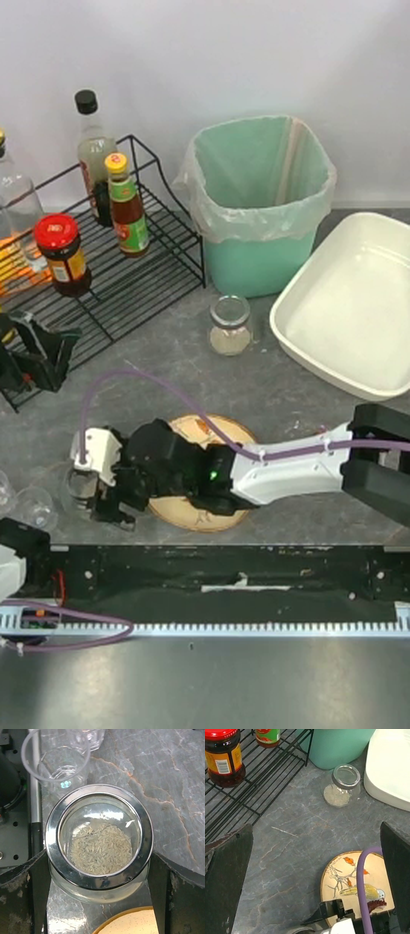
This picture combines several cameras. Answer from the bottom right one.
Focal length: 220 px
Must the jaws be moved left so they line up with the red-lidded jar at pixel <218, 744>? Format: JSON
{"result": true}
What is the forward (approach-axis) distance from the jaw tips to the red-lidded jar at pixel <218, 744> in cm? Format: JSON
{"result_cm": 18.7}
